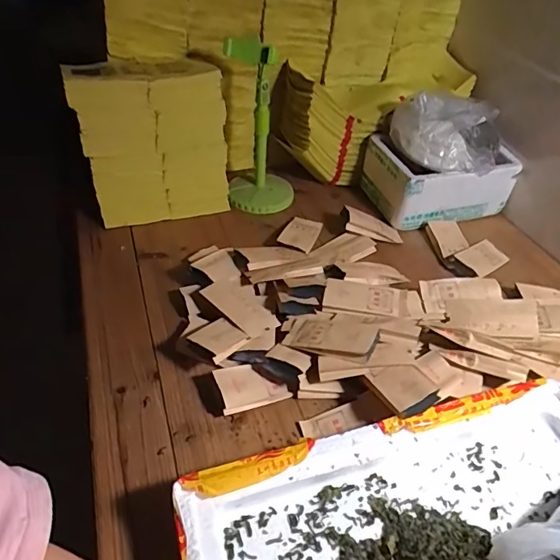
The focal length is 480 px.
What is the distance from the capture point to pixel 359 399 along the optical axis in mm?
568

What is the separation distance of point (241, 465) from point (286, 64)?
75.5 cm

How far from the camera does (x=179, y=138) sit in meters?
0.773

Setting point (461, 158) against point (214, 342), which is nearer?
point (214, 342)

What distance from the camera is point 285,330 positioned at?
63.6cm

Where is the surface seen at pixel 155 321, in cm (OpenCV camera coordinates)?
(-17.0, 5.7, 66.1)

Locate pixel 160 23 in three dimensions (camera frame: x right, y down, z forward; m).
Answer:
(-0.193, -0.412, 0.778)

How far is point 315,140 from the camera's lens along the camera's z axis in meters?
0.898

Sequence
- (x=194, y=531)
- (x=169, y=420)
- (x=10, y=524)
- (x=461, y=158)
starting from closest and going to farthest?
1. (x=10, y=524)
2. (x=194, y=531)
3. (x=169, y=420)
4. (x=461, y=158)

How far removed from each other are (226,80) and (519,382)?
69.8 centimetres

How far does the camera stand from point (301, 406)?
1.910 ft

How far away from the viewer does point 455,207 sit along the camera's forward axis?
2.850 ft

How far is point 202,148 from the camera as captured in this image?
2.641 feet

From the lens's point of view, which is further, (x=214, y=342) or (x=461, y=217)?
(x=461, y=217)

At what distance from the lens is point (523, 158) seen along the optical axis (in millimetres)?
863

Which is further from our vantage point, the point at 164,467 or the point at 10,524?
the point at 164,467

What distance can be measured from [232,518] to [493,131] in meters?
0.791

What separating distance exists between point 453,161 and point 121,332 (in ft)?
1.958

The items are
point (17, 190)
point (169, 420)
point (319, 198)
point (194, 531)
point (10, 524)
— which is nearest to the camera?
point (10, 524)

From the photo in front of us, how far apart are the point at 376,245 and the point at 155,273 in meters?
0.366

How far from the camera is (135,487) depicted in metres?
0.501

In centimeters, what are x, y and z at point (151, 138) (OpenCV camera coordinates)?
(-19.9, -21.9, 75.0)

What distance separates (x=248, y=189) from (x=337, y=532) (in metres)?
0.638
